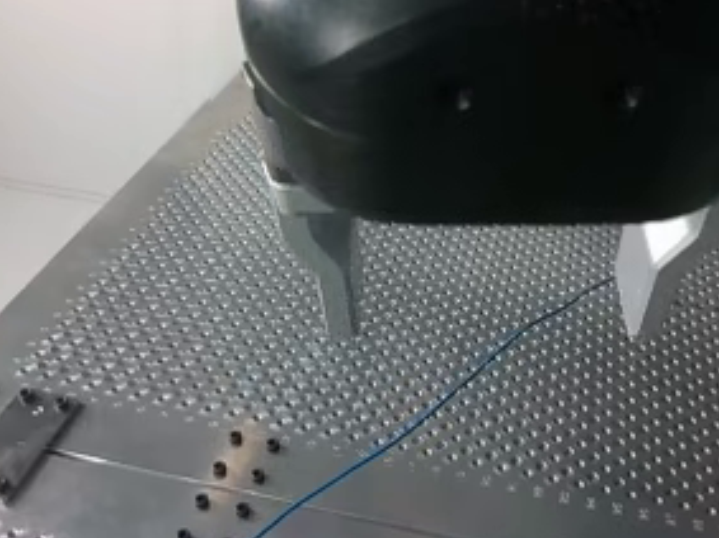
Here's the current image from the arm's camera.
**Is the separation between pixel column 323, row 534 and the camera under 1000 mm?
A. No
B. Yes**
B.

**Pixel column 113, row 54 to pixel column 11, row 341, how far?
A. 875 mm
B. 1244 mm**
B.

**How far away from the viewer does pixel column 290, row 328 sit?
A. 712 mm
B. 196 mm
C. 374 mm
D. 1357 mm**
A.

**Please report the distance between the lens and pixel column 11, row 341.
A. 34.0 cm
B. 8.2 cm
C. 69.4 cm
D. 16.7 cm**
C.

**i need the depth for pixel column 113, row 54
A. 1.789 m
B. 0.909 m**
A.

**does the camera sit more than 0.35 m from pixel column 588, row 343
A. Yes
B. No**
A.

